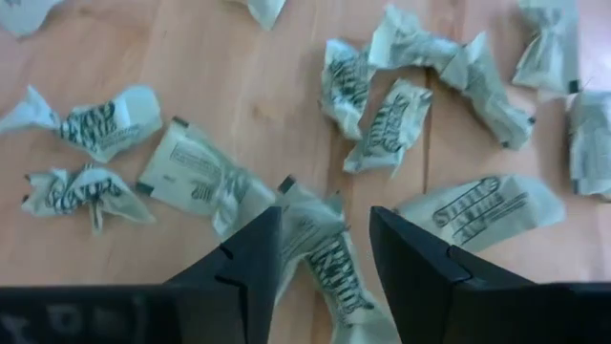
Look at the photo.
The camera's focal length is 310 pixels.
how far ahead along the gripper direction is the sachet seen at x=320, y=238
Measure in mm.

About 8 mm.

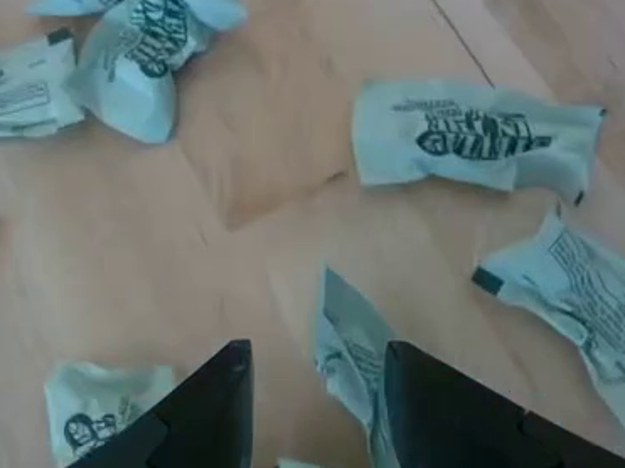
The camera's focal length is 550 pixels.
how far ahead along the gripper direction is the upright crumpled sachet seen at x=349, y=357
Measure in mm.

About 9 mm.

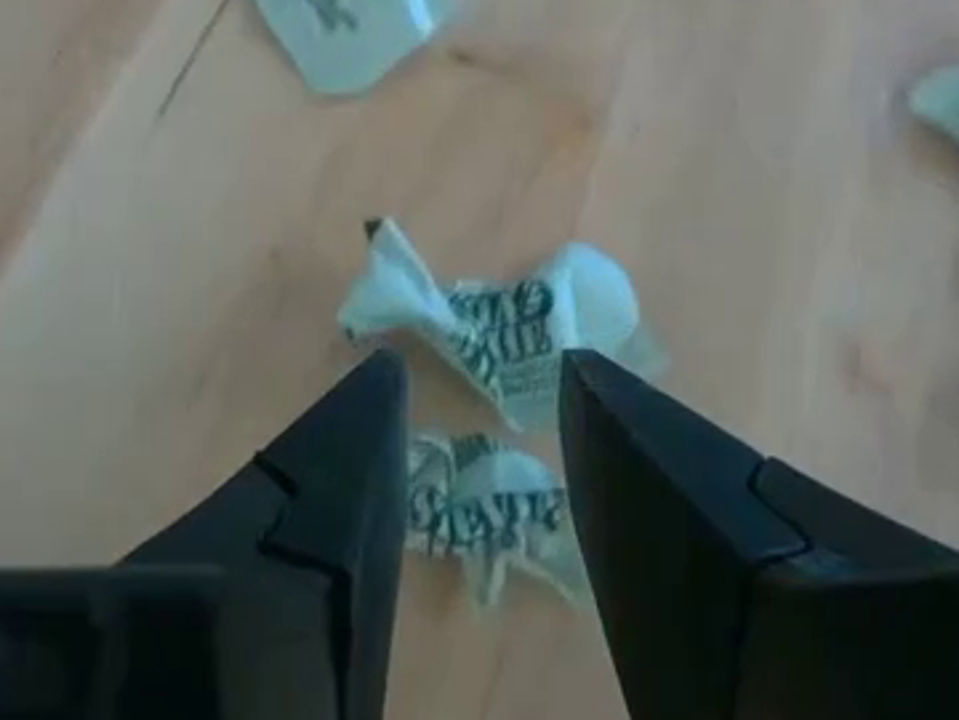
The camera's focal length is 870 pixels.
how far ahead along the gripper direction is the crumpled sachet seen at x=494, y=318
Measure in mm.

About 33 mm.

